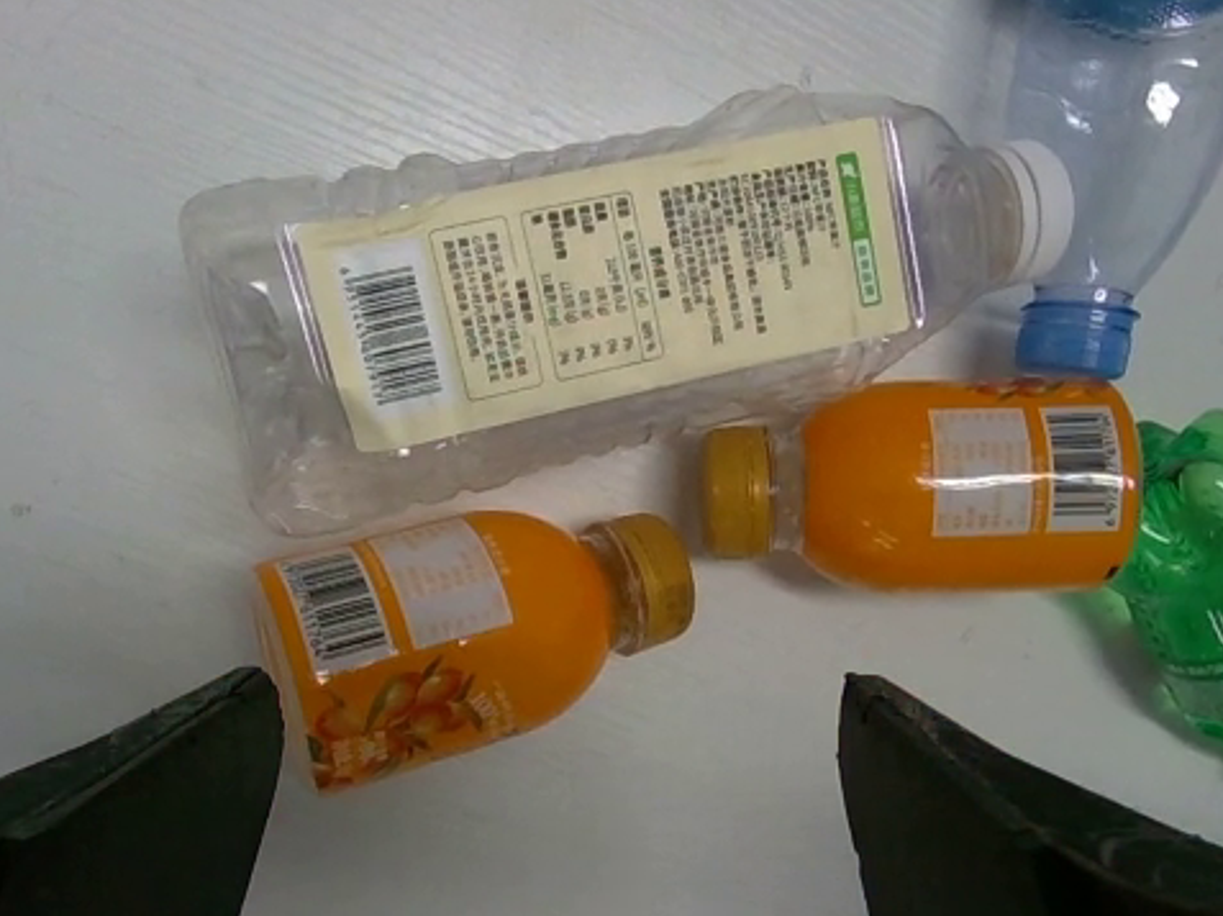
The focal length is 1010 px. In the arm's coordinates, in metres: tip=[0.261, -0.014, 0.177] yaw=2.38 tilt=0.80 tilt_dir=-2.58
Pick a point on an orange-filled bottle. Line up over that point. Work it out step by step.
Orange-filled bottle: at (424, 642)
Spot straight below the gripper: (473, 601)
Gap right in the image ≈ -0.012 m
Gap up in the image ≈ -0.009 m
Image right, in the arm's axes = (cos(yaw), sin(yaw)) = (cos(2.38), sin(2.38)) = (-0.724, 0.690)
Image up, in the arm's axes = (-sin(yaw), cos(yaw)) = (-0.690, -0.724)
Move = gap right × image right + gap up × image up = -0.012 × (-0.724, 0.690) + (-0.009) × (-0.690, -0.724) = (0.015, -0.002) m
Goal = tip + move = (0.261, -0.014) + (0.015, -0.002) = (0.276, -0.016) m
Distance to move = √(0.015² + (-0.002)²) = 0.015 m
Lined up to begin with (within 0.02 m)? 0.015 < 0.02, so yes
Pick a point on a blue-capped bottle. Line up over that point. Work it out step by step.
Blue-capped bottle: at (1137, 44)
Spot straight below the gripper: (473, 601)
Gap right in the image ≈ 0.189 m
Gap up in the image ≈ 0.150 m
Image right, in the arm's axes = (cos(yaw), sin(yaw)) = (cos(2.38), sin(2.38)) = (-0.724, 0.690)
Image up, in the arm's axes = (-sin(yaw), cos(yaw)) = (-0.690, -0.724)
Move = gap right × image right + gap up × image up = 0.189 × (-0.724, 0.690) + 0.150 × (-0.690, -0.724) = (-0.240, 0.022) m
Goal = tip + move = (0.261, -0.014) + (-0.240, 0.022) = (0.021, 0.008) m
Distance to move = √((-0.240)² + 0.022²) = 0.241 m
Lined up to begin with (within 0.02 m)? 0.241 ≥ 0.02, so no
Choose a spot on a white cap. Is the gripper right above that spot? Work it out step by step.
White cap: at (1039, 175)
Spot straight below the gripper: (473, 601)
Gap right in the image ≈ 0.155 m
Gap up in the image ≈ 0.111 m
Image right, in the arm's axes = (cos(yaw), sin(yaw)) = (cos(2.38), sin(2.38)) = (-0.724, 0.690)
Image up, in the arm's axes = (-sin(yaw), cos(yaw)) = (-0.690, -0.724)
Move = gap right × image right + gap up × image up = 0.155 × (-0.724, 0.690) + 0.111 × (-0.690, -0.724) = (-0.189, 0.027) m
Goal = tip + move = (0.261, -0.014) + (-0.189, 0.027) = (0.072, 0.013) m
Distance to move = √((-0.189)² + 0.027²) = 0.191 m
Lined up (within 0.02 m)? 0.191 ≥ 0.02, so no
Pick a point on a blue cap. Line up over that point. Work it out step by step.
Blue cap: at (1067, 334)
Spot straight below the gripper: (473, 601)
Gap right in the image ≈ 0.180 m
Gap up in the image ≈ 0.071 m
Image right, in the arm's axes = (cos(yaw), sin(yaw)) = (cos(2.38), sin(2.38)) = (-0.724, 0.690)
Image up, in the arm's axes = (-sin(yaw), cos(yaw)) = (-0.690, -0.724)
Move = gap right × image right + gap up × image up = 0.180 × (-0.724, 0.690) + 0.071 × (-0.690, -0.724) = (-0.179, 0.073) m
Goal = tip + move = (0.261, -0.014) + (-0.179, 0.073) = (0.082, 0.059) m
Distance to move = √((-0.179)² + 0.073²) = 0.193 m
Lined up to begin with (within 0.02 m)? 0.193 ≥ 0.02, so no
